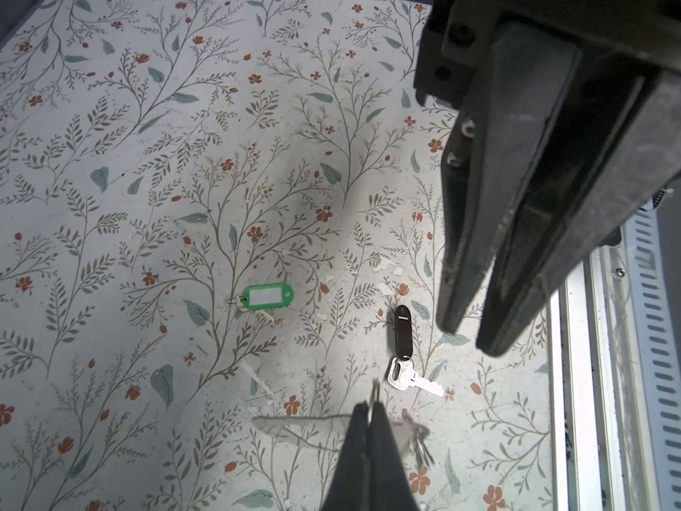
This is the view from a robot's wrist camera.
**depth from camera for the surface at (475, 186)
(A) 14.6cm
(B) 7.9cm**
(B) 7.9cm

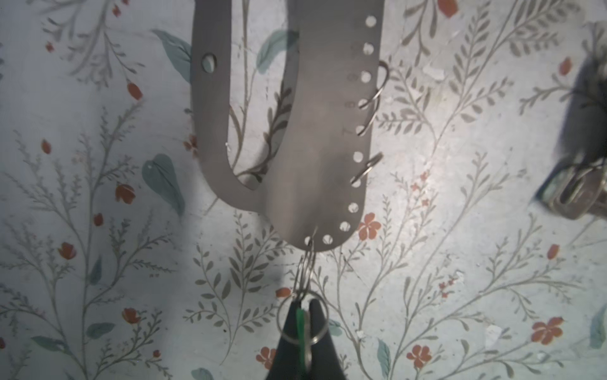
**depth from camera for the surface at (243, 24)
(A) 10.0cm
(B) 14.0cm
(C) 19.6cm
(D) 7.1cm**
(A) 10.0cm

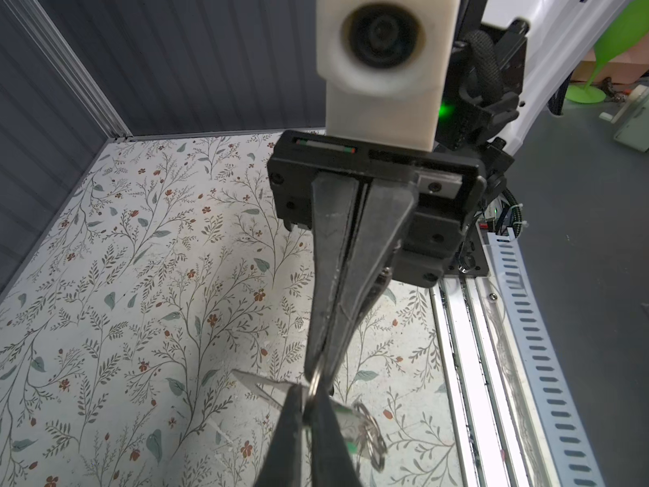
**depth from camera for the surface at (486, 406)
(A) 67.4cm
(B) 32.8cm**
(B) 32.8cm

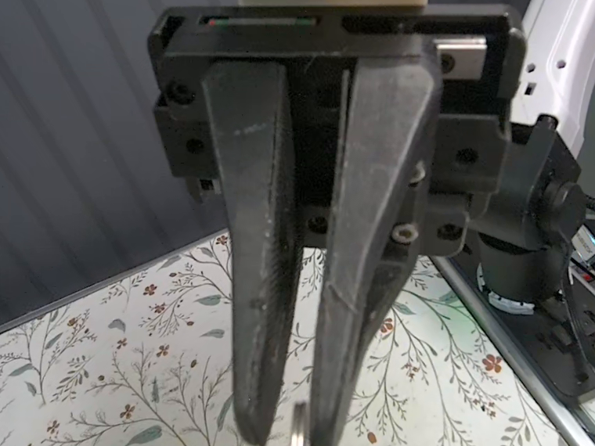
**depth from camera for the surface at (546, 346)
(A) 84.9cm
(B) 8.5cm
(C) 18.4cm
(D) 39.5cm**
(D) 39.5cm

